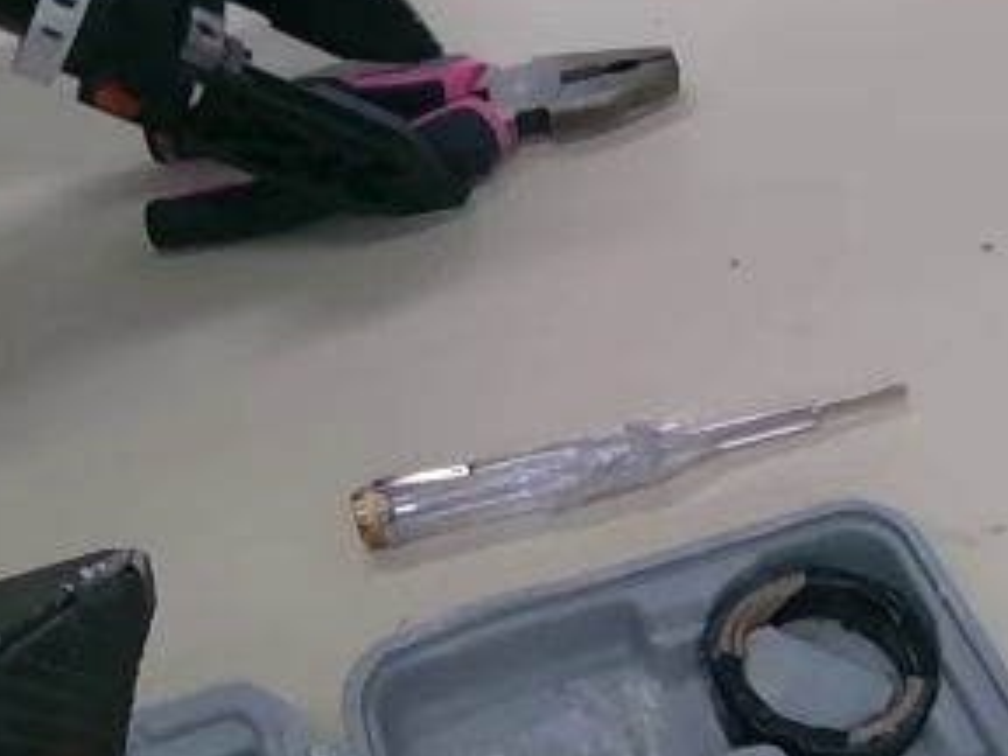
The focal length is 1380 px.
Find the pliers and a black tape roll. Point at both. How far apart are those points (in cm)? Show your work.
Pliers: at (470, 110), depth: about 38.1 cm
Black tape roll: at (869, 607), depth: about 27.4 cm
Offset in the image plane: about 15.0 cm
Depth offset = 38.1 - 27.4 = 10.7 cm
Total distance = sqrt(offset in the image plane^2 + depth offset^2) = sqrt(15.0^2 + 10.7^2) = 18.4 cm
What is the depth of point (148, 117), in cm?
35.1
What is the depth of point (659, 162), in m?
0.393
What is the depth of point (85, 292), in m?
0.389
